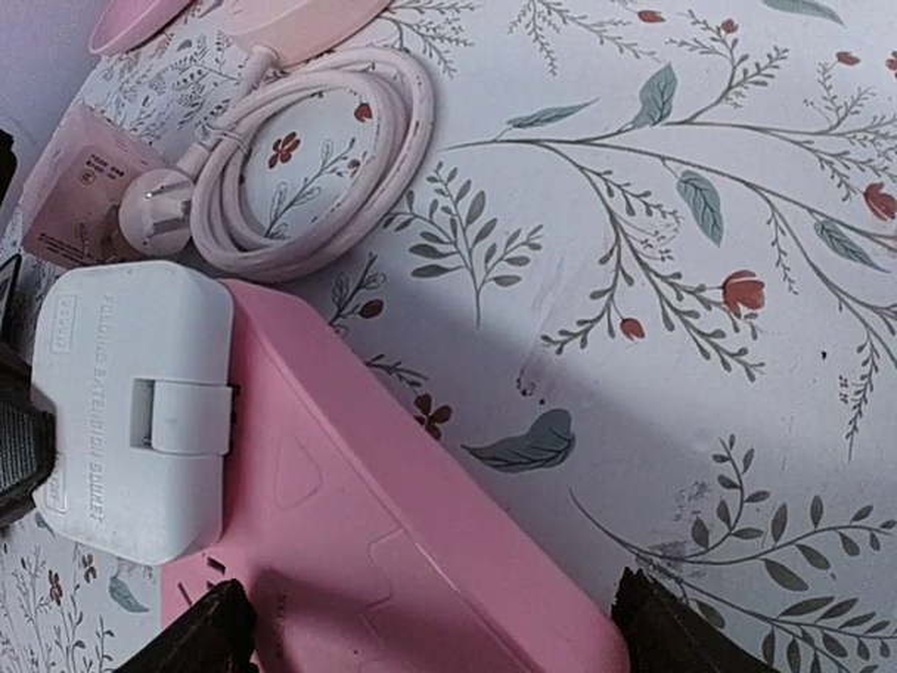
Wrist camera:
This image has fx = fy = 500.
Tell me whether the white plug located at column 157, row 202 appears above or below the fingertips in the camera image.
Above.
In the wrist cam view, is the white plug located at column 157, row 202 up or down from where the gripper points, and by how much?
6.6 cm up.
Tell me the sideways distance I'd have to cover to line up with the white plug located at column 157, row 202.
10.9 cm left.
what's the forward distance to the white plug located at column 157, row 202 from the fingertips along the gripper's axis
~12.3 cm.
